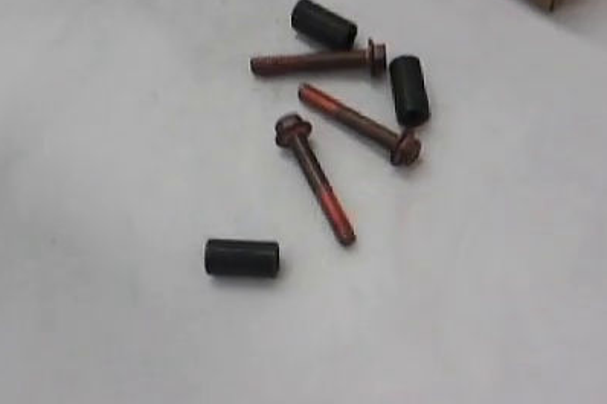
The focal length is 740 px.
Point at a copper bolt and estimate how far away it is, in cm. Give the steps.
Location: (369, 57)
Edges: (250, 59), (386, 57)
Apparent span = √((386 − 250)² + (59 − 57)²) = 136 px
Actual span ≈ 7.4 cm
Distance from the camera = focal length × actual span / apparent span = 740 × 7.4 / 136 = 40.3 cm
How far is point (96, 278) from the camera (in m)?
0.367
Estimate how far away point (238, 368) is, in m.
0.350
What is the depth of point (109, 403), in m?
0.343
